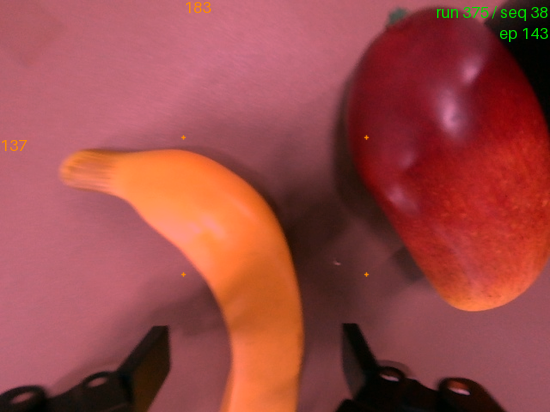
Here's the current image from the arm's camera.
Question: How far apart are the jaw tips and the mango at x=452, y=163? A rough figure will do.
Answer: 117 mm

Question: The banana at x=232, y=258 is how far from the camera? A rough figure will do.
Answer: 129 mm

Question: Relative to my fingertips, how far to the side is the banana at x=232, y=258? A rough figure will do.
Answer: Left by 7 mm

